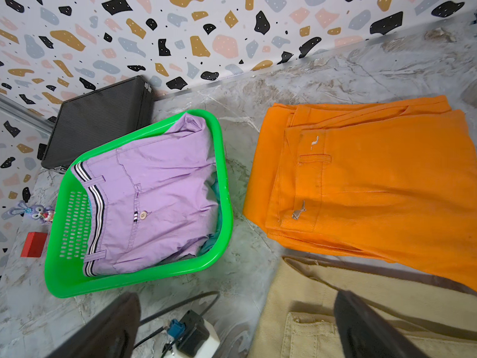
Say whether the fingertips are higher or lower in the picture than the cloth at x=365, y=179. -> lower
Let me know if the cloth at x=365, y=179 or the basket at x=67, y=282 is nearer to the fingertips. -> cloth
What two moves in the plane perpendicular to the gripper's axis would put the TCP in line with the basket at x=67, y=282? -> left: 30.9 cm, down: 22.5 cm
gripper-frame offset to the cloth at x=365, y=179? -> right: 18.7 cm, down: 4.5 cm, forward: 22.1 cm
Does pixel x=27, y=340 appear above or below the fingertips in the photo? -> below
